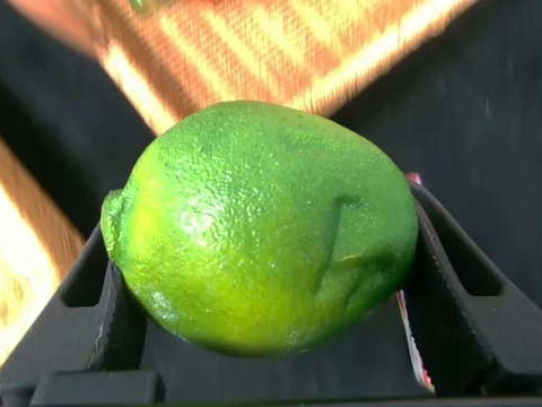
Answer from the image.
Operator: How wide does the hand have to open to take the green fruit?
Robot: 2.5 in
